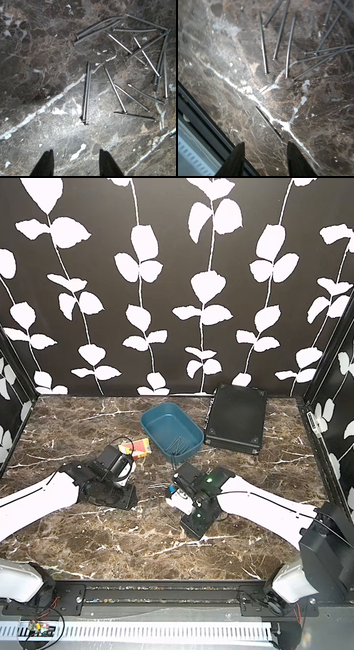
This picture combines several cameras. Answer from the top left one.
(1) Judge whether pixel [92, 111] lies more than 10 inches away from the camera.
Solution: no
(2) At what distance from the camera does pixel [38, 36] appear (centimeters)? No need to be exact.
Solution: 14 centimeters, roughly.
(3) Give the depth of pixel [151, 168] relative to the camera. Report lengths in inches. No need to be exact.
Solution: About 9 inches.
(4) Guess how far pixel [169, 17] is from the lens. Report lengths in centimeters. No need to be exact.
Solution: Pixel [169, 17] sits about 19 centimeters away.
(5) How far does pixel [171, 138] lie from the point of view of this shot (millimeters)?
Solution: Maybe 235 millimeters.
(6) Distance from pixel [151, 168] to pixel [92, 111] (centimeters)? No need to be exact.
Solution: My estimate is 16 centimeters.
